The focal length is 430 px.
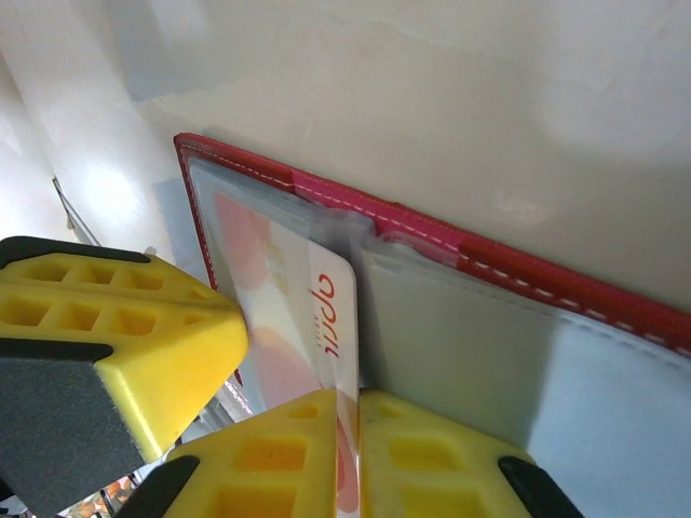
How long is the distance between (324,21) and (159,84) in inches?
3.50

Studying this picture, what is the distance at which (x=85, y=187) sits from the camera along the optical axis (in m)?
0.355

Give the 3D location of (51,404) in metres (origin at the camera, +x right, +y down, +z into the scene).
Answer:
(-0.064, 0.032, 0.091)

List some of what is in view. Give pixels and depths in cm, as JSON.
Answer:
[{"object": "whitish card", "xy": [324, 313], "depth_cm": 8.5}, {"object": "holder", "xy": [518, 264], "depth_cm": 5.6}]

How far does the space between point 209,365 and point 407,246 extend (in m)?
0.069

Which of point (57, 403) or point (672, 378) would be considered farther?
point (57, 403)

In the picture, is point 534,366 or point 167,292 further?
point 167,292

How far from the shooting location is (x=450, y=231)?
0.063 m

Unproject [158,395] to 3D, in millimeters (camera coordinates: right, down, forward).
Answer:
(-44, 32, 100)

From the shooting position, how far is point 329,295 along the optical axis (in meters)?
0.080

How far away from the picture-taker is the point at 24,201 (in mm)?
533

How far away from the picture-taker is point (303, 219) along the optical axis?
0.079m

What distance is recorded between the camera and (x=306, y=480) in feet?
0.188

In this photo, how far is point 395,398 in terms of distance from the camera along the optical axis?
8.3 cm

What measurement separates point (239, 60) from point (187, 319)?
0.065 metres

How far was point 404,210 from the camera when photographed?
68 mm

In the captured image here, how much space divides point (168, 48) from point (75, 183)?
35.3 cm

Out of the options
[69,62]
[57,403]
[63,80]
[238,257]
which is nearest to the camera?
[57,403]
